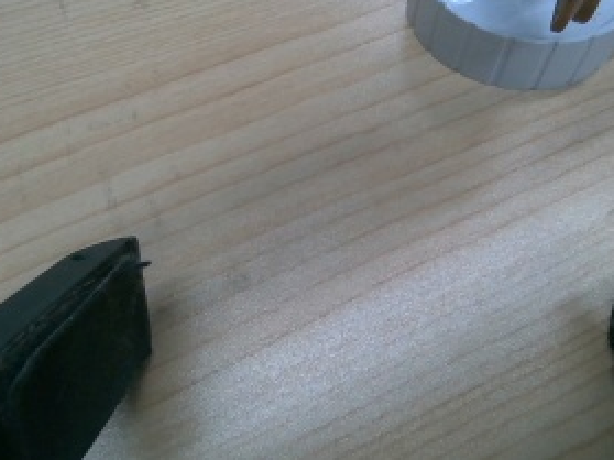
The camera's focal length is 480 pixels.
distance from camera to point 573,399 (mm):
87
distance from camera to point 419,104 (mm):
119
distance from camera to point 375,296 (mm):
98
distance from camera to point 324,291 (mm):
99
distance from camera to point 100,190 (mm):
112
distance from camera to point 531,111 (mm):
117
